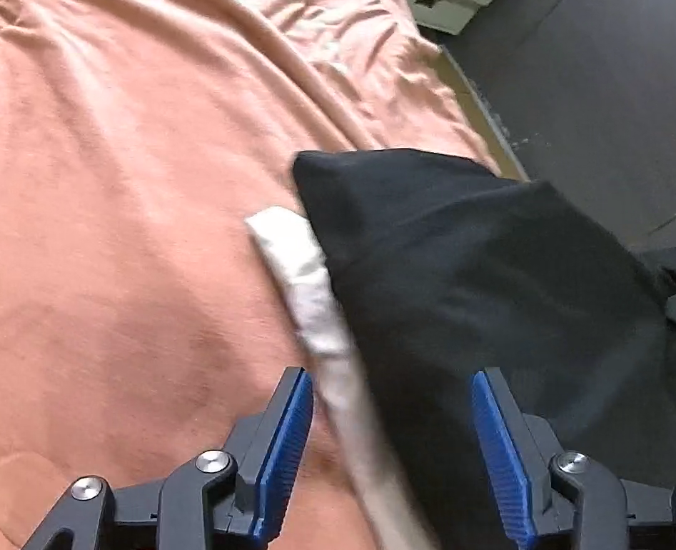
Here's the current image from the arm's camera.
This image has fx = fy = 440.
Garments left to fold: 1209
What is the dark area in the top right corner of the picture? A dark grey floor
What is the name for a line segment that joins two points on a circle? A line segment joining two points on a circle is called a chord.
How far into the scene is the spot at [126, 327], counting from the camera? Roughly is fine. About 8 in
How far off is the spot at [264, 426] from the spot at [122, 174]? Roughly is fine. About 9 in
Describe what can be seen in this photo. A two-fingered gripper points at some cloth lying on a soft, salmon-coloured fabric surface. A piece of black fabric covers much of the right side, with a strip of pale, shiny material along its left edge. A dark floor shows in the top right corner.
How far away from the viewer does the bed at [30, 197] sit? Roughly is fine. About 9 in
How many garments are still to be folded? 1209 garments
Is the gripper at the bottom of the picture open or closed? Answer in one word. Open
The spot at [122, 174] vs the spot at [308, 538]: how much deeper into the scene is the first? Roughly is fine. About 2 in
